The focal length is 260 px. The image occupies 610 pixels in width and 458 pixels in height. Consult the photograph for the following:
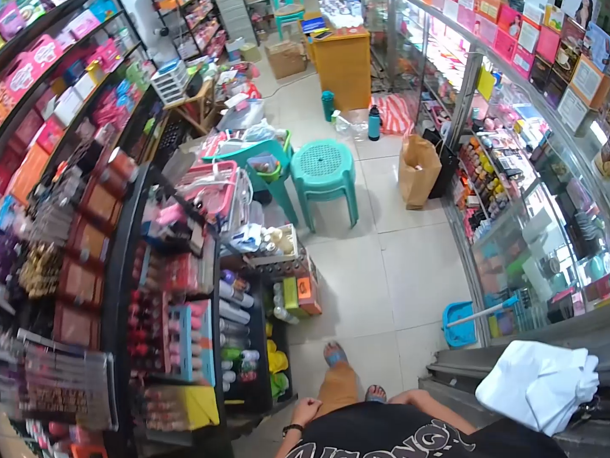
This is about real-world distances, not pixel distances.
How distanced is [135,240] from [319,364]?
45.11 inches

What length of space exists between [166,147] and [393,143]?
1.85m

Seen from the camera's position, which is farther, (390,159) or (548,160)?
(390,159)

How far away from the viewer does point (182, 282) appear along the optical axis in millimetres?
562

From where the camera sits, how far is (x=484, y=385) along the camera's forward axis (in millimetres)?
374

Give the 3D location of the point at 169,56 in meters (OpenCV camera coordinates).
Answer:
(-1.320, -1.646, 1.847)

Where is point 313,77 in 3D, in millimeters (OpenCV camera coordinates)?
(79, -1542, 2347)

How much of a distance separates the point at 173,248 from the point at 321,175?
2.669ft

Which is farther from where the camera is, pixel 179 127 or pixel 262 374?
pixel 179 127

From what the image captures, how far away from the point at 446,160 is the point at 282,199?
38.51 inches

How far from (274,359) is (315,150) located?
105.9 cm

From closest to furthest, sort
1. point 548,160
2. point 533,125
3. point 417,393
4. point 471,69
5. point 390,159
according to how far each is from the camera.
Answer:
1. point 417,393
2. point 548,160
3. point 533,125
4. point 471,69
5. point 390,159

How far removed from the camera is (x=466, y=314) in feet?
3.80

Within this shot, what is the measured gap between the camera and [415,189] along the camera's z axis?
1416mm

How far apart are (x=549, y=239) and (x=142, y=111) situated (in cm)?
251.0

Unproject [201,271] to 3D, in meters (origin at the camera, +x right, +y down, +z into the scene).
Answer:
(-0.274, 0.113, 0.648)

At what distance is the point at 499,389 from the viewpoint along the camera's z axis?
0.32 meters

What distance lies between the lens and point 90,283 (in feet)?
1.03

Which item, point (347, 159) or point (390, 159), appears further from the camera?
point (390, 159)

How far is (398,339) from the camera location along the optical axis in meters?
1.31

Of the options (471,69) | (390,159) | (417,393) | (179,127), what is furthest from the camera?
(179,127)

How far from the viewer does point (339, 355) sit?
1.25 meters

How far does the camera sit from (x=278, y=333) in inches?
51.09
